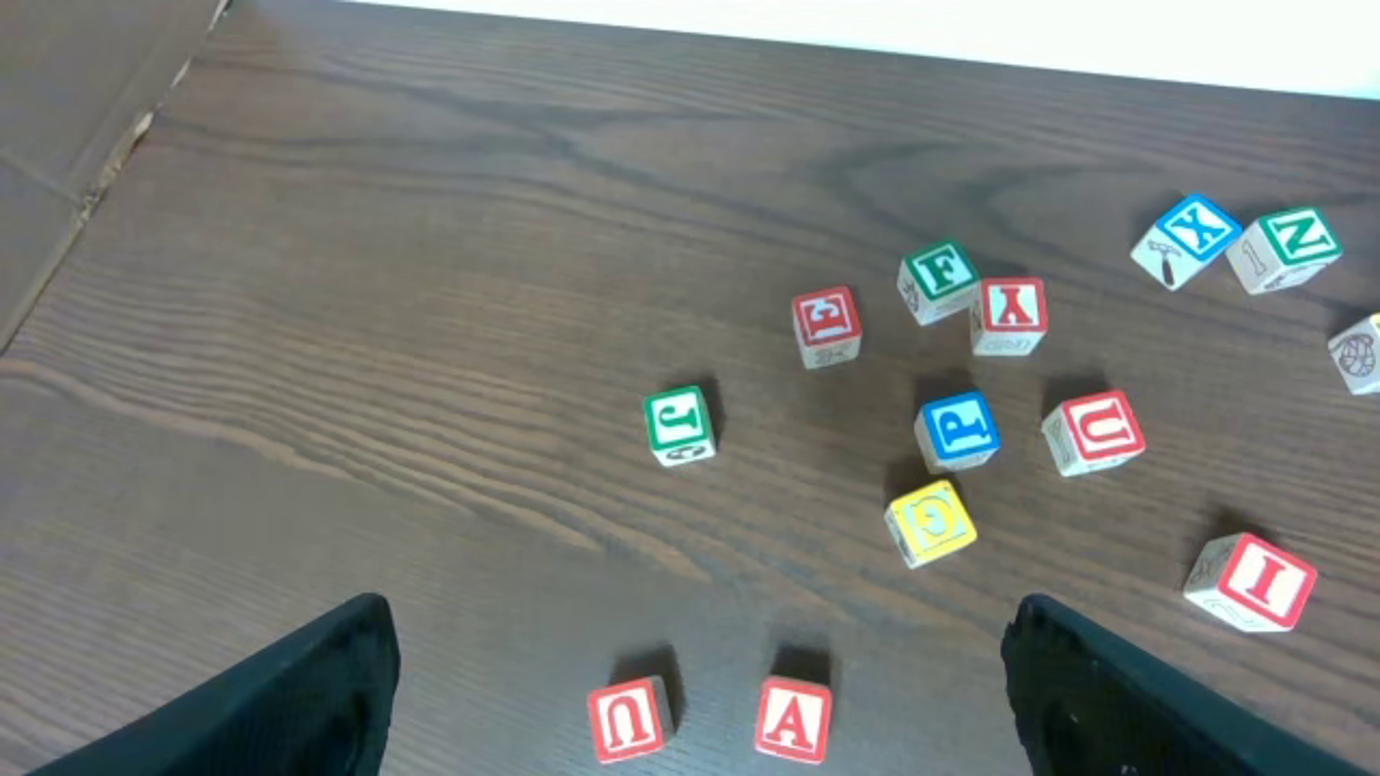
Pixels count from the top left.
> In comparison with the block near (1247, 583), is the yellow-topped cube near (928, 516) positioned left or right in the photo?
left
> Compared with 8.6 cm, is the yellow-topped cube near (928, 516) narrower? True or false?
true
